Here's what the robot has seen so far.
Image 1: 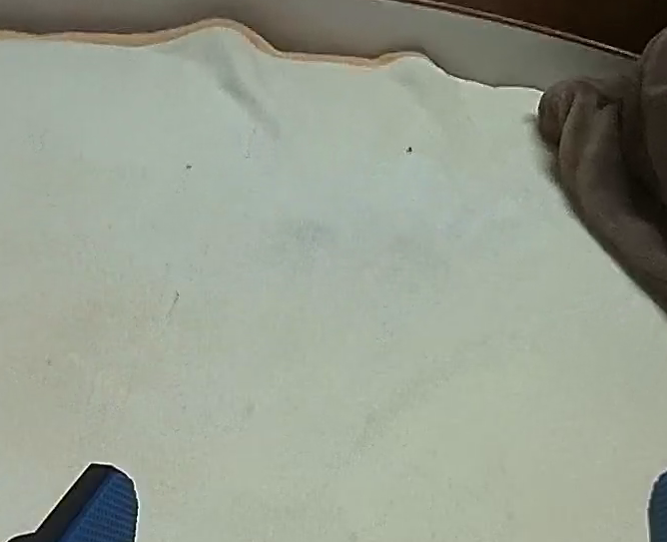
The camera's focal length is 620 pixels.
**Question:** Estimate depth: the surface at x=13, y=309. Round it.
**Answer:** ~23 cm

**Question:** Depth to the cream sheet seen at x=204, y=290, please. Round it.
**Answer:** ~26 cm

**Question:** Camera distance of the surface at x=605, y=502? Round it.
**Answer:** ~21 cm

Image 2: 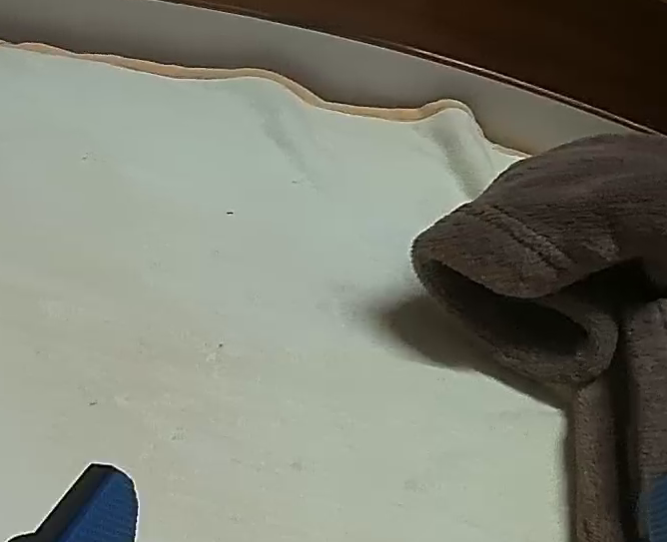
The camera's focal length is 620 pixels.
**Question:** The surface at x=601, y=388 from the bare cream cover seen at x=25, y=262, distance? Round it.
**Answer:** ~25 cm

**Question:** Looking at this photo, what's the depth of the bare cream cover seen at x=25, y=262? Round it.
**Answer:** ~25 cm

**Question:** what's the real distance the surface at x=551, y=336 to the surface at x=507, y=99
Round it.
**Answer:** ~23 cm

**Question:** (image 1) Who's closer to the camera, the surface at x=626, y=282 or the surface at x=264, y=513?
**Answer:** the surface at x=264, y=513

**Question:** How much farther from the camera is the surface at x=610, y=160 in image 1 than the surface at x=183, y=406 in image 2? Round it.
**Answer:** 12 cm

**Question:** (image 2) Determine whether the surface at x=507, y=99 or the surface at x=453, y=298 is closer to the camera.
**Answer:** the surface at x=453, y=298

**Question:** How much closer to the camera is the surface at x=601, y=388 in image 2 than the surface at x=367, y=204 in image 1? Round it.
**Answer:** 8 cm

